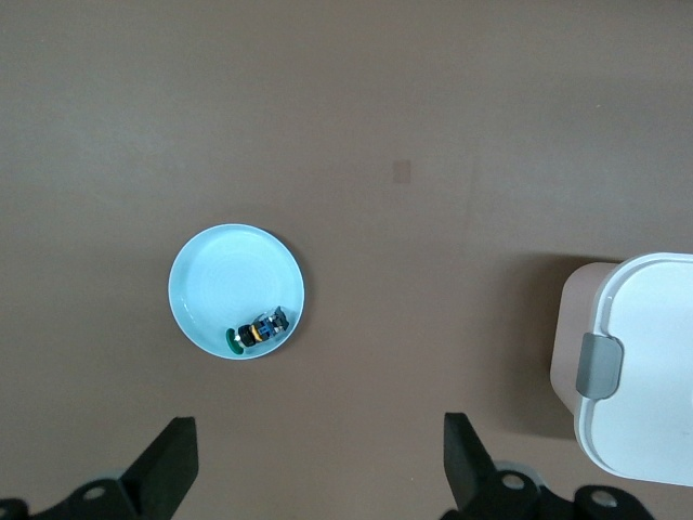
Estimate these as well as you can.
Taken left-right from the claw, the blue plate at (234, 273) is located 149 mm left.
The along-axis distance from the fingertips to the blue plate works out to 413 mm.
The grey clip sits 414 mm from the camera.
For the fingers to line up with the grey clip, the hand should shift 261 mm right.
